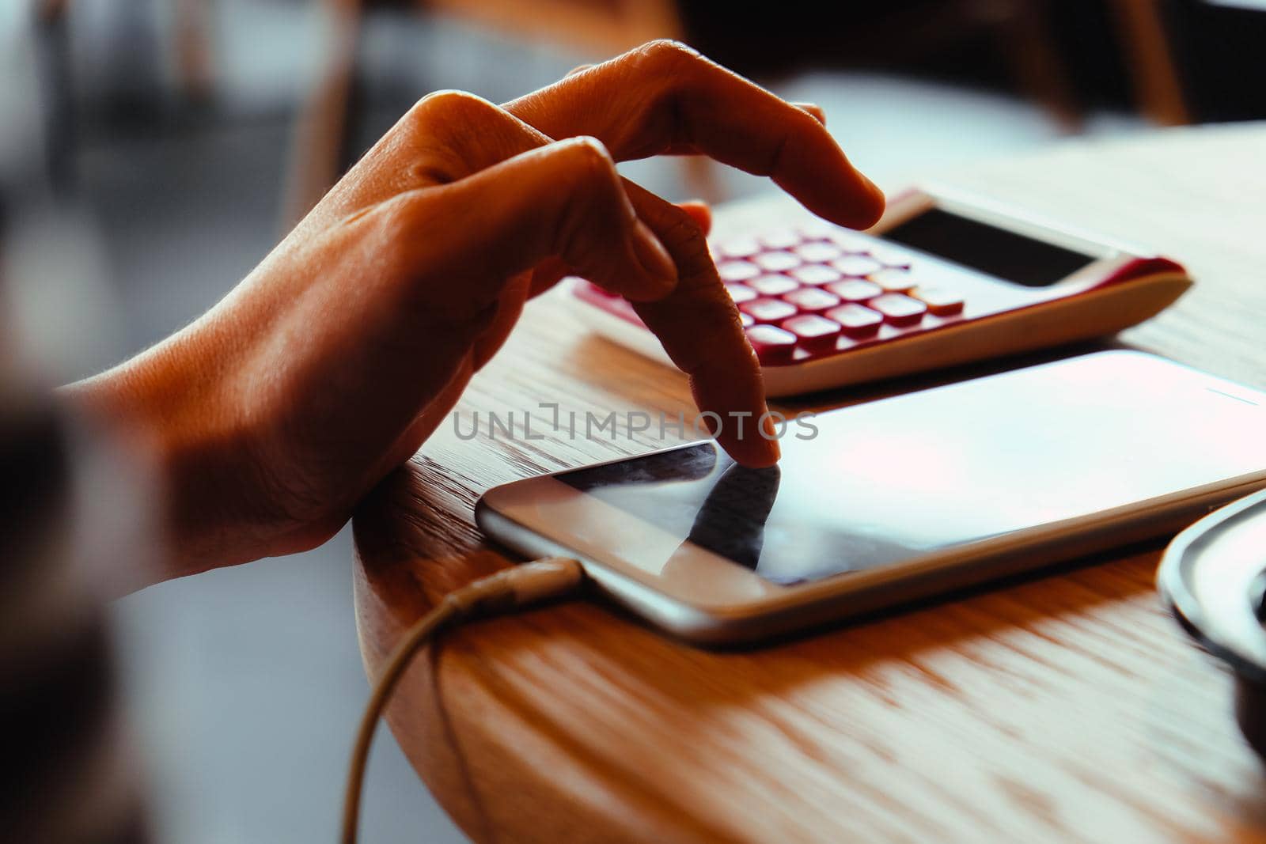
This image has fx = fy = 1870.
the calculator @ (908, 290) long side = 5.1 in
